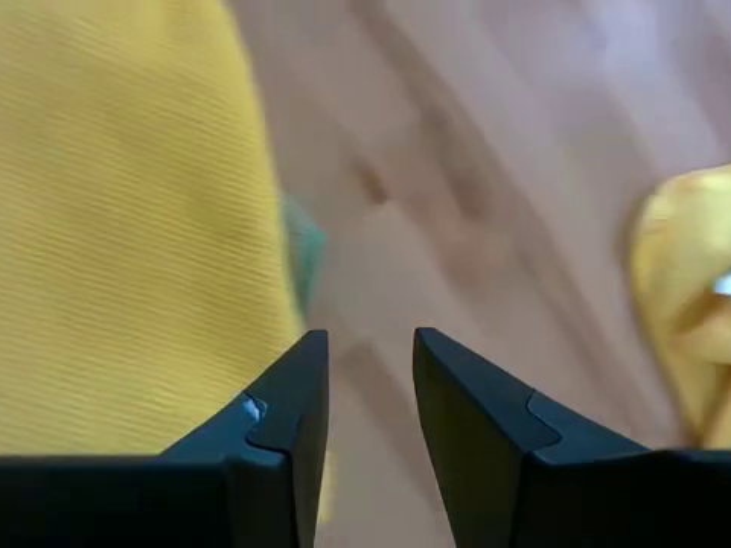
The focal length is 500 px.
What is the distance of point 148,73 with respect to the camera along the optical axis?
13.0 centimetres

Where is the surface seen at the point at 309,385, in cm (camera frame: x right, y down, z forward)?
(-0.9, 1.7, 7.5)

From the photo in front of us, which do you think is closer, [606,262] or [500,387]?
[500,387]

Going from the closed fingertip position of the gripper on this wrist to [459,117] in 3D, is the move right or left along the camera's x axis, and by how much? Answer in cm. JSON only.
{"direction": "right", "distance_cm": 3.9}

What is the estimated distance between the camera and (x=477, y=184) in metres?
0.235

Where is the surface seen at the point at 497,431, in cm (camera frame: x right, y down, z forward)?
(1.8, 2.1, 6.7)

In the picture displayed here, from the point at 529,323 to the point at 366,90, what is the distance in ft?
0.435

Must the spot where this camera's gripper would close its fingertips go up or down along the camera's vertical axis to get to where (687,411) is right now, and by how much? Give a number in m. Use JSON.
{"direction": "down", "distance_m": 0.054}

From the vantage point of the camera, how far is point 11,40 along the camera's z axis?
121 mm

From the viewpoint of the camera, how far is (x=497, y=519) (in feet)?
0.226

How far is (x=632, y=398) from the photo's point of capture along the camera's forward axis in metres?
0.258

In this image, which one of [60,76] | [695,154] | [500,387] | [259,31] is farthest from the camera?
[695,154]

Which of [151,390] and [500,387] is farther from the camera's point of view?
[151,390]

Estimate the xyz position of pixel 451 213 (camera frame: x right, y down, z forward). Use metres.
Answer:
(0.039, -0.028, 0.231)

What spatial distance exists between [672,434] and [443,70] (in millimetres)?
219

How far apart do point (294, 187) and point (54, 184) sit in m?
0.099

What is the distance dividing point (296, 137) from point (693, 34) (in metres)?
0.230

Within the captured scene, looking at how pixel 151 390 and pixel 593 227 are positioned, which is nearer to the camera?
pixel 151 390

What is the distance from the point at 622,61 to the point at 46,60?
0.263 meters

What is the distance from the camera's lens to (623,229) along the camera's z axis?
0.849ft

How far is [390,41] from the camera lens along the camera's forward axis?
0.737 feet

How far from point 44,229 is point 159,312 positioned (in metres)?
0.037

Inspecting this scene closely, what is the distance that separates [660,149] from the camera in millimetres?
268

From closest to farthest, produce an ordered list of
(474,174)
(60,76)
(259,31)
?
(60,76) < (259,31) < (474,174)

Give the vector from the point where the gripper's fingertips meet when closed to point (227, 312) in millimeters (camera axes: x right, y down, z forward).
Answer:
(-44, -7, 31)

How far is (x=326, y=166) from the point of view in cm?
21.4

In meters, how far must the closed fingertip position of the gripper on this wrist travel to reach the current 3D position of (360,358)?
0.108
